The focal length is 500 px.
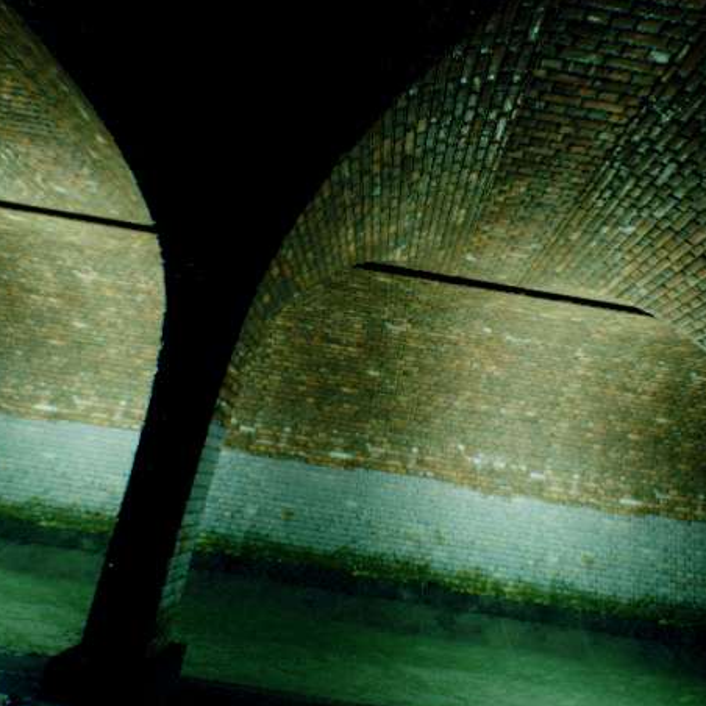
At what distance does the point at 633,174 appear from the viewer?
3.89 meters

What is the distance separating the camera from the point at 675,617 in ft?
25.1

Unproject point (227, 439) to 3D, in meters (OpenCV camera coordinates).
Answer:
(-2.07, 1.45, 8.74)

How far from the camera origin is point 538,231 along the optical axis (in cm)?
510

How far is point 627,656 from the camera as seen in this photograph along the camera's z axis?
23.1ft

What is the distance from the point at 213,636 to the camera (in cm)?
648

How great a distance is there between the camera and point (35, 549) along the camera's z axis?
8150mm

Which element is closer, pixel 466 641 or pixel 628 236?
pixel 628 236

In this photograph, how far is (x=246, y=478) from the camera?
8.57 metres

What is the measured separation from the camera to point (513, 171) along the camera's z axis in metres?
4.28

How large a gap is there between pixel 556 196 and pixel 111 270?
682cm

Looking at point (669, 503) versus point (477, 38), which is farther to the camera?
point (669, 503)

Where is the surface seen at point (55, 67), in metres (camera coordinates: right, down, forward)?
(-2.17, -2.11, 3.92)

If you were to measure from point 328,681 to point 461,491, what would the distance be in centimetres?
374

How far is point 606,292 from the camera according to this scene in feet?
17.7

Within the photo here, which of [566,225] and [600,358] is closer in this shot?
[566,225]

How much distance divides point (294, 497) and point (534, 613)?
426 cm

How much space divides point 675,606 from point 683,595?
0.73 feet

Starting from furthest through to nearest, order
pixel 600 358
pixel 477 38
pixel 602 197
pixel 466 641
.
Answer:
pixel 600 358 → pixel 466 641 → pixel 602 197 → pixel 477 38

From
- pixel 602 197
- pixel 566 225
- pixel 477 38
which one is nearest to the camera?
pixel 477 38

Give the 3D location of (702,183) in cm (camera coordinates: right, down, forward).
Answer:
(270, -131, 357)

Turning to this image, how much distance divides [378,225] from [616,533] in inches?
267

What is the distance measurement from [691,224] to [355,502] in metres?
6.35
